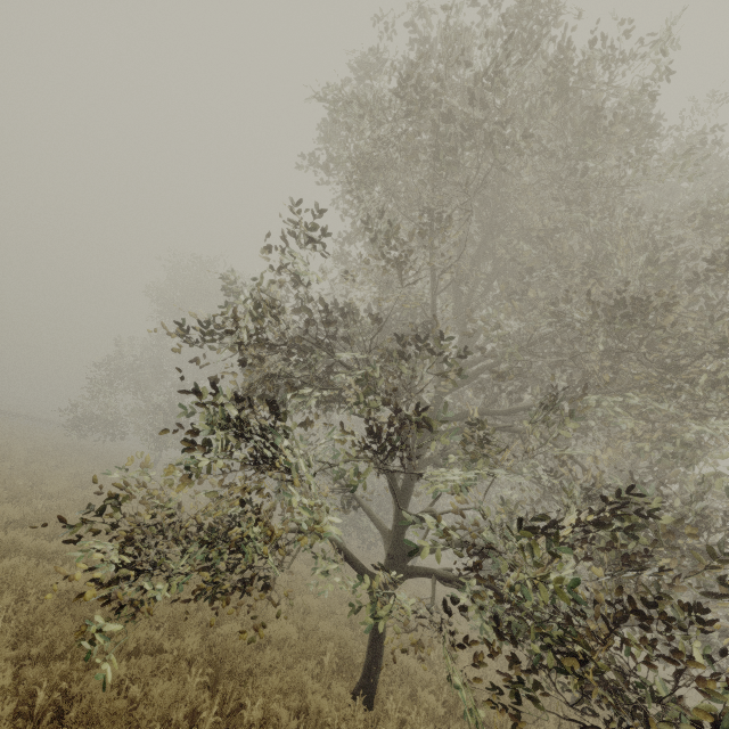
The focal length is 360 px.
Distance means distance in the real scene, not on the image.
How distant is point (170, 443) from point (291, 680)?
20.0 m

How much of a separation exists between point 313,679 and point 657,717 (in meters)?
5.76

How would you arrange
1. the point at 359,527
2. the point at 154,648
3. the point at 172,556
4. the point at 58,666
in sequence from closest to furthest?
the point at 58,666 → the point at 154,648 → the point at 172,556 → the point at 359,527

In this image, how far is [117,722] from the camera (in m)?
4.15

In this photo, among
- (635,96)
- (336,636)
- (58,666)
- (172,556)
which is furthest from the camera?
(172,556)

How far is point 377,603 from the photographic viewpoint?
482cm

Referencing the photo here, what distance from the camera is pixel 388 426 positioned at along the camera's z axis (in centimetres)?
505

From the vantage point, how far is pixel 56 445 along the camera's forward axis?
23.2 metres

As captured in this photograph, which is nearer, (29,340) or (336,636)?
(336,636)

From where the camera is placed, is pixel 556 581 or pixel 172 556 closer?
pixel 556 581

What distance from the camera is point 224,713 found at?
16.6ft

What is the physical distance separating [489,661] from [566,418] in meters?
9.28

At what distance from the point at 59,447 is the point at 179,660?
26321 millimetres

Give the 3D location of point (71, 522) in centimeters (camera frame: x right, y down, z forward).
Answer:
(-849, 456, 1055)

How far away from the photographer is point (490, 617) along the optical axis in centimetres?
454

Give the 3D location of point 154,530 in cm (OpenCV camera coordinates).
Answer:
(-303, 239, 526)

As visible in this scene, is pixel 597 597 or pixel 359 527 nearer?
pixel 597 597

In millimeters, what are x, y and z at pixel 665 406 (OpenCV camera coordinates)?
(4514, 623, 5461)

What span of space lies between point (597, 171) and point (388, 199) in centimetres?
414

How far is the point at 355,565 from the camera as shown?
689 centimetres

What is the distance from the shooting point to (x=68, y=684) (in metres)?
4.57

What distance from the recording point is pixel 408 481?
7586mm
